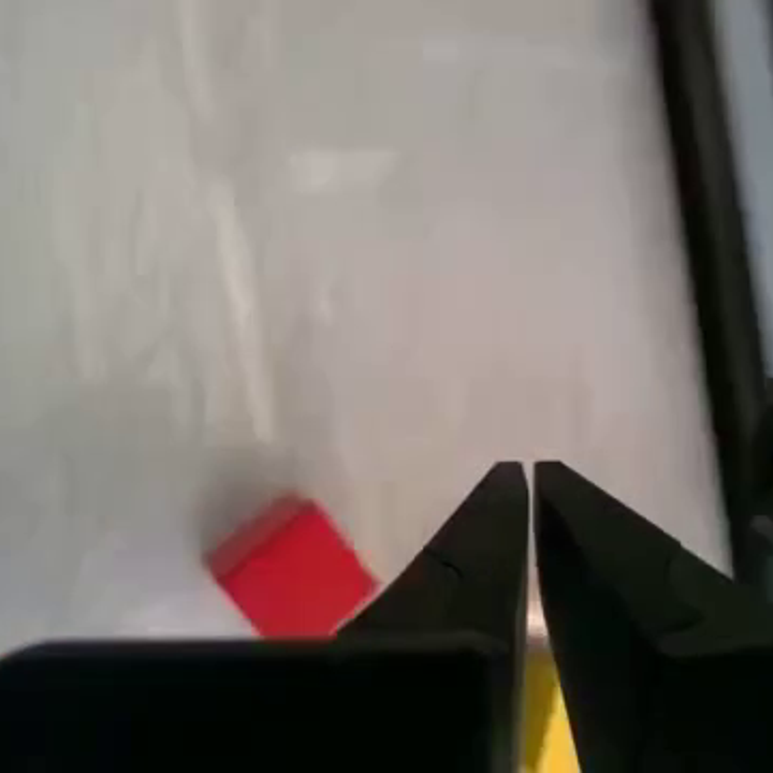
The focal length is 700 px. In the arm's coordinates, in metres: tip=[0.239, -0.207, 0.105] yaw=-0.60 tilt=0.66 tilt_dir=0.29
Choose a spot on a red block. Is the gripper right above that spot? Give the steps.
Red block: at (290, 570)
Going straight down, the gripper lands at: (322, 493)
Gap right in the image ~ -0.013 m
Gap up in the image ~ -0.020 m
Image right, in the arm's axes = (cos(yaw), sin(yaw)) = (cos(-0.60), sin(-0.60)) = (0.825, -0.565)
Image up, in the arm's axes = (-sin(yaw), cos(yaw)) = (0.565, 0.825)
Move = gap right * image right + gap up * image up = -0.013 * (0.825, -0.565) + (-0.020) * (0.565, 0.825) = (-0.022, -0.009) m
Target = tip + move = (0.239, -0.207) + (-0.022, -0.009) = (0.217, -0.216) m
Length of the move = sqrt((-0.022)**2 + (-0.009)**2) = 0.024 m
Lined up (within 0.02 m)? 0.024 >= 0.02, so no
